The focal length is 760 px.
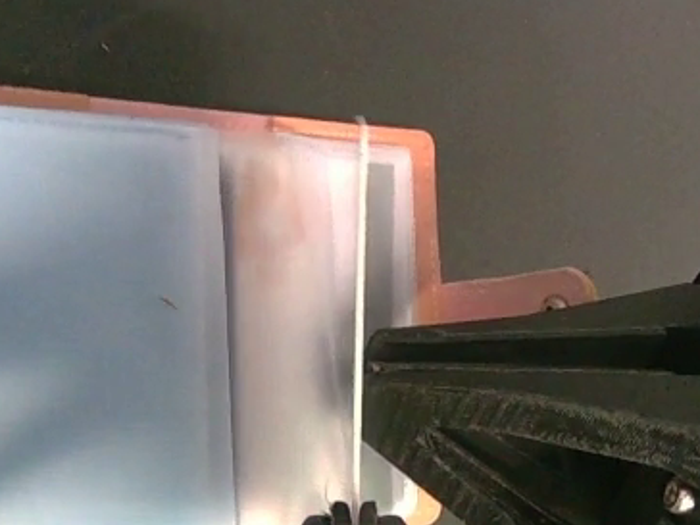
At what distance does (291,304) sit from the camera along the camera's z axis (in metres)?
0.152

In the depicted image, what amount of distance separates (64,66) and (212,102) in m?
0.030

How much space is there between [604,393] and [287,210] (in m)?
0.070

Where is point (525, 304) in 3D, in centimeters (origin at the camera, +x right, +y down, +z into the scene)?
(4.2, 1.0, 18.3)

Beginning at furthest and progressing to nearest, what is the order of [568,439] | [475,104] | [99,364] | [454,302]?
1. [475,104]
2. [454,302]
3. [568,439]
4. [99,364]

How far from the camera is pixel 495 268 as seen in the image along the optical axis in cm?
22.9

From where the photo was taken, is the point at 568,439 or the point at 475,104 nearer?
the point at 568,439

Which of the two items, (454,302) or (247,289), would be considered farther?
(454,302)

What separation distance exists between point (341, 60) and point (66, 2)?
67 millimetres

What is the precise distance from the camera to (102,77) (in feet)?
0.412

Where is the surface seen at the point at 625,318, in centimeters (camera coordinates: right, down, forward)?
(5.9, 1.2, 16.0)

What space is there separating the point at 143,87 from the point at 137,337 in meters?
0.044

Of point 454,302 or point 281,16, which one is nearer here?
point 281,16

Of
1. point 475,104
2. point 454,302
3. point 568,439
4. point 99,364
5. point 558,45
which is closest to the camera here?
point 99,364

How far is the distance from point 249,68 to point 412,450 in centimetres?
8.4

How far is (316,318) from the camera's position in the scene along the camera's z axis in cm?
15.9

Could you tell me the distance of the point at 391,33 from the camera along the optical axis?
0.611 feet

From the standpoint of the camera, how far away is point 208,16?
0.142m

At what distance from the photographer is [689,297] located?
0.165m

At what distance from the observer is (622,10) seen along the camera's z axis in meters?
0.304

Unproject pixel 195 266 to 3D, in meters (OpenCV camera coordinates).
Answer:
(-0.026, 0.001, 0.129)

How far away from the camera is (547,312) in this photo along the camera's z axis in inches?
6.50

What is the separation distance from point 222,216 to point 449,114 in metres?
0.092
